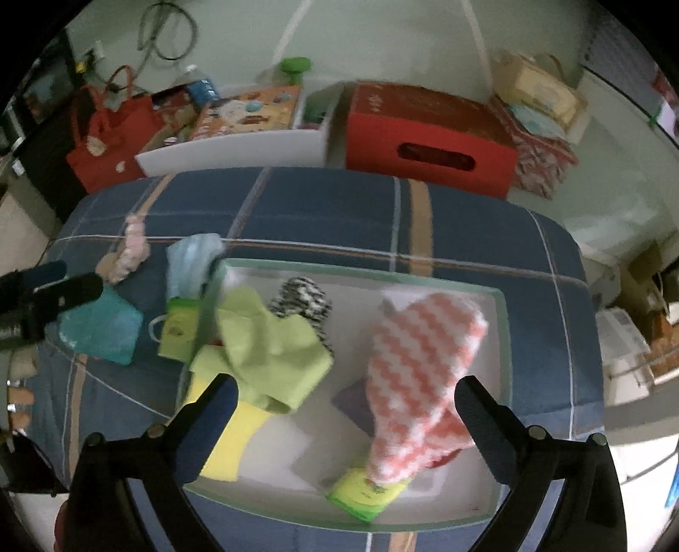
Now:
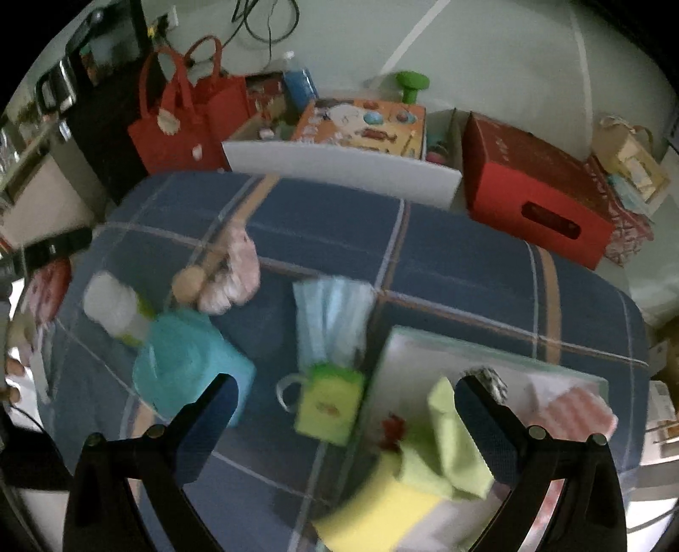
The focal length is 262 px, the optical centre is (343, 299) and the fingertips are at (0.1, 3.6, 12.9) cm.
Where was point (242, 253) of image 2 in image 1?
[132, 233]
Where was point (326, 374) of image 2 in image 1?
[176, 305]
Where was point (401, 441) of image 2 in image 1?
[205, 345]
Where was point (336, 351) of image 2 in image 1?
[188, 288]
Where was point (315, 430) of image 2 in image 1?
[169, 352]
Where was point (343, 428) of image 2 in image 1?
[188, 346]
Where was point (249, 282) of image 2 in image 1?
[137, 252]
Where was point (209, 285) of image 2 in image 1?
[115, 262]
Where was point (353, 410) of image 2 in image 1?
[194, 330]
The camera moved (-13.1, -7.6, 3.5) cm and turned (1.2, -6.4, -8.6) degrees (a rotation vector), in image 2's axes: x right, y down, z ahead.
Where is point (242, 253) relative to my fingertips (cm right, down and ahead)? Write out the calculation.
Same point in image 1: (132, 233)
Lens distortion: too large to triangulate
Estimated depth ≈ 25.0 cm
Right of the camera ≈ -10.3 cm
Down from the camera ≈ -4.7 cm
Offset = (right, down, depth) - fingertips = (-10.3, -4.7, 25.0) - (0.1, 3.6, 12.9) = (-10.4, -8.3, 12.1) cm
Between the fingers? no
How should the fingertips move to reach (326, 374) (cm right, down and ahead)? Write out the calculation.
Same point in image 1: (176, 305)
Lens distortion: too large to triangulate
Estimated depth ≈ 21.3 cm
Right of the camera ≈ -1.5 cm
Down from the camera ≈ 6.3 cm
Offset = (right, down, depth) - fingertips = (-1.5, 6.3, 21.3) - (0.1, 3.6, 12.9) = (-1.6, 2.7, 8.4) cm
Between the fingers? no
